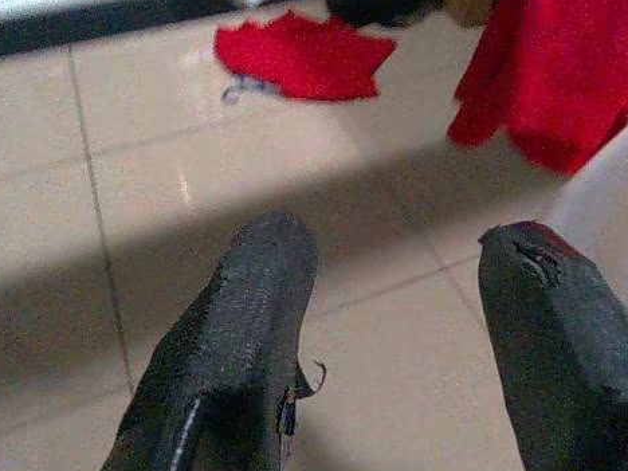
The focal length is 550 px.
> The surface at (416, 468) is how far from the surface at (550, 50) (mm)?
748
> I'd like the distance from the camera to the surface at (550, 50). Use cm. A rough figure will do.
26
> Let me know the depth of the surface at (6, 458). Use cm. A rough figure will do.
88
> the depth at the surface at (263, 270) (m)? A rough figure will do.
0.08
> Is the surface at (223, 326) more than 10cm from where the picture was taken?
No
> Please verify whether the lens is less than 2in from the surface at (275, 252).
No
